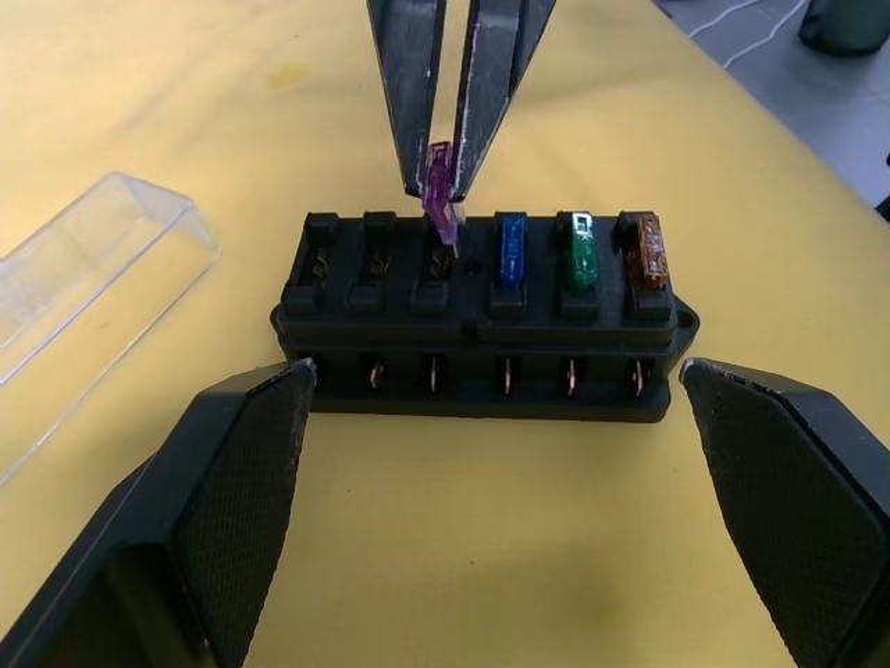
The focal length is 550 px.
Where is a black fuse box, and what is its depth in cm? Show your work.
Pixel: (412, 330)
Edge pixels: (271, 317), (697, 317)
Span in pixels = 697 - 271 = 426 px
True span ≈ 11.3 cm
Distance = focal length · true span / span in pixels = 550 · 11.3 / 426 = 14.6 cm
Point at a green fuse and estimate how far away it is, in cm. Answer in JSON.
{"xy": [581, 263], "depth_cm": 13.2}
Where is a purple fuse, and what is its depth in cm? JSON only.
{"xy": [442, 212], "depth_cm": 11.5}
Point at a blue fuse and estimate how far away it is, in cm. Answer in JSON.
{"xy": [511, 221], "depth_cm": 14.2}
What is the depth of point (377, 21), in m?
0.10
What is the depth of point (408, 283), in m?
0.14
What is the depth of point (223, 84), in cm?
26.1
